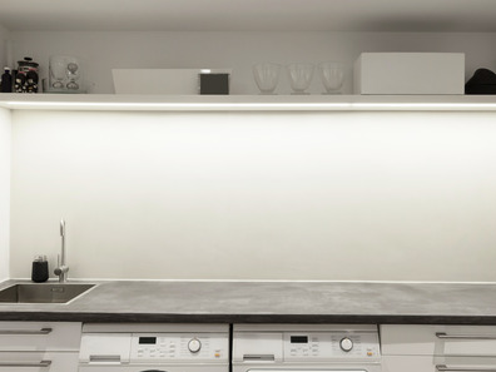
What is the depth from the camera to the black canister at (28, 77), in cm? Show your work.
Edges: (26, 56), (27, 93)
Physical span across the view ≈ 17.2 cm
Span in pixels = √((27 − 26)² + (93 − 56)²) = 37 px
Focal length ≈ 650 px
Depth = focal length × physical span / span in pixels = 650 × 17.2 / 37 = 302.2 cm
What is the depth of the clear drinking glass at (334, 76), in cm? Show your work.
Edges: (332, 62), (332, 94)
Physical span across the view ≈ 14.6 cm
Span in pixels = 94 − 62 = 32 px
Depth = focal length × physical span / span in pixels = 650 × 14.6 / 32 = 296.6 cm
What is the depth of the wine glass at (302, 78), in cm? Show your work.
Edges: (300, 64), (300, 94)
Physical span across the view ≈ 14.0 cm
Span in pixels = 94 − 64 = 30 px
Depth = focal length × physical span / span in pixels = 650 × 14.0 / 30 = 303.3 cm
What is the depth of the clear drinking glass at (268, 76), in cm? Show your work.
Edges: (266, 63), (266, 94)
Physical span across the view ≈ 14.7 cm
Span in pixels = 94 − 63 = 31 px
Depth = focal length × physical span / span in pixels = 650 × 14.7 / 31 = 308.2 cm
